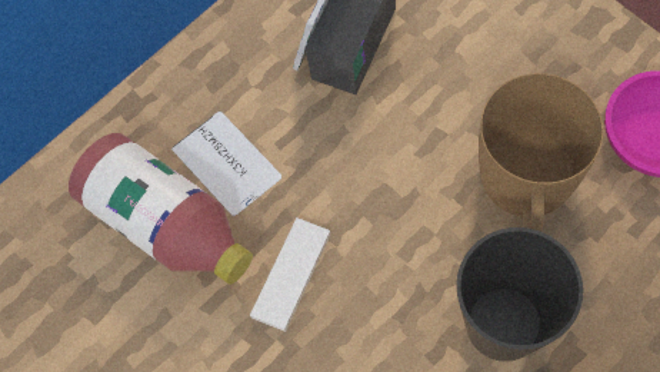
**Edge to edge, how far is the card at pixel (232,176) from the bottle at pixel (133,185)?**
1.6 cm.

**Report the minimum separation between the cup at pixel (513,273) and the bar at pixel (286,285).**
12.7 cm.

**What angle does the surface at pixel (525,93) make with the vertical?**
3 deg.

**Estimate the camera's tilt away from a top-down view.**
24 deg.

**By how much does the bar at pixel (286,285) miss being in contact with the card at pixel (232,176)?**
3.9 cm.

